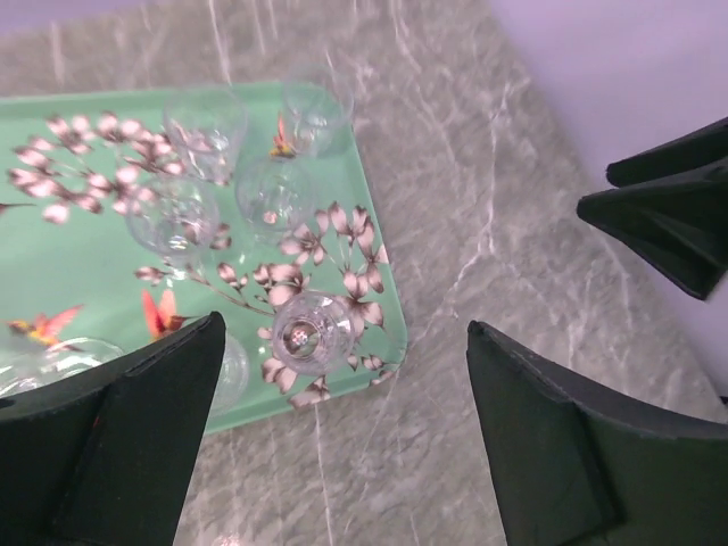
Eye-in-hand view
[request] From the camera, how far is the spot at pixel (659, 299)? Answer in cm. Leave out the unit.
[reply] 54.3
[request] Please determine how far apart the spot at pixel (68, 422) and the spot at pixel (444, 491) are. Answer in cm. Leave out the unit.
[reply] 40.7
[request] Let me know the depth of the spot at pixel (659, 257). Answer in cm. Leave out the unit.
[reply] 22.9
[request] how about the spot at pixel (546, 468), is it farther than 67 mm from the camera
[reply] yep
